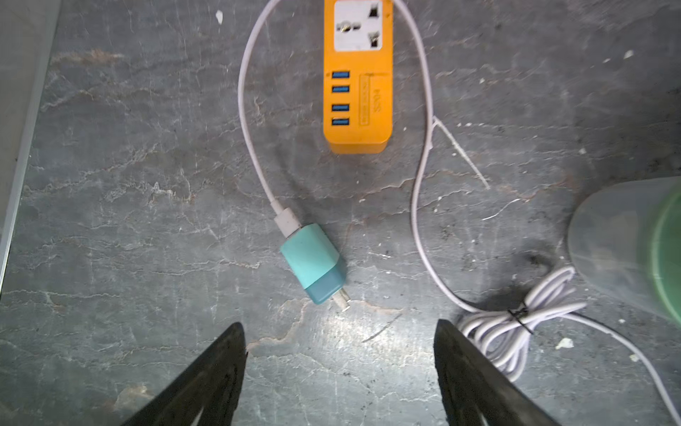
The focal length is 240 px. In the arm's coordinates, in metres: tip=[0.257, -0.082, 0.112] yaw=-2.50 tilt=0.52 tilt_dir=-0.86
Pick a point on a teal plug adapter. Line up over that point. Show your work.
Teal plug adapter: pixel (313, 265)
Where the gripper would land: (343, 289)
Error right in the image ~ -0.021 m
Error up in the image ~ 0.014 m
Image right, in the arm's axes = (cos(yaw), sin(yaw)) = (cos(-2.50), sin(-2.50)) = (-0.801, -0.598)
Image up, in the arm's axes = (-sin(yaw), cos(yaw)) = (0.598, -0.801)
Move = error right * image right + error up * image up = -0.021 * (-0.801, -0.598) + 0.014 * (0.598, -0.801) = (0.025, 0.001) m
Target = tip + move = (0.257, -0.082) + (0.025, 0.001) = (0.282, -0.081) m
Distance to move = sqrt(0.025**2 + 0.001**2) = 0.025 m
Lined up before moving (within 0.02 m)? 0.025 >= 0.02, so no
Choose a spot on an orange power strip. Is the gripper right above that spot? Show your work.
Orange power strip: pixel (358, 74)
Where the gripper would land: (343, 289)
Error right in the image ~ 0.011 m
Error up in the image ~ 0.139 m
Image right, in the arm's axes = (cos(yaw), sin(yaw)) = (cos(-2.50), sin(-2.50)) = (-0.801, -0.598)
Image up, in the arm's axes = (-sin(yaw), cos(yaw)) = (0.598, -0.801)
Move = error right * image right + error up * image up = 0.011 * (-0.801, -0.598) + 0.139 * (0.598, -0.801) = (0.074, -0.118) m
Target = tip + move = (0.257, -0.082) + (0.074, -0.118) = (0.331, -0.200) m
Distance to move = sqrt(0.074**2 + (-0.118)**2) = 0.139 m
Lined up (within 0.02 m)? 0.139 >= 0.02, so no
